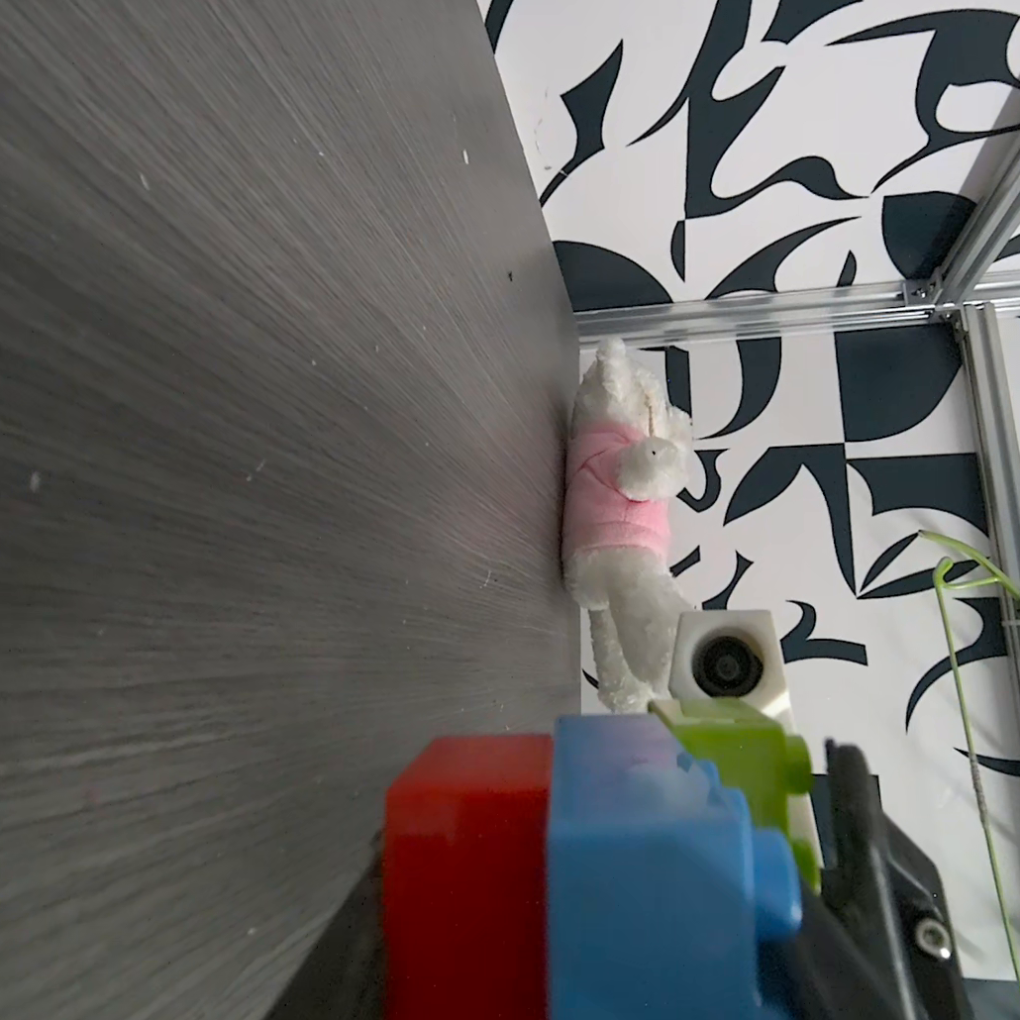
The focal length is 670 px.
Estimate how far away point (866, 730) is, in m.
0.649
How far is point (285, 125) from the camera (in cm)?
18.7
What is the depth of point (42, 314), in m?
0.112
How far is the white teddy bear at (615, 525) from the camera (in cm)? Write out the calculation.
Actual span ≈ 8.3 cm
Edges: (563, 526), (667, 525)
Span in the image = √((667 − 563)² + (526 − 525)²) = 104 px
Distance = focal length × actual span ÷ span in the image = 670 × 8.3 ÷ 104 = 53.5 cm
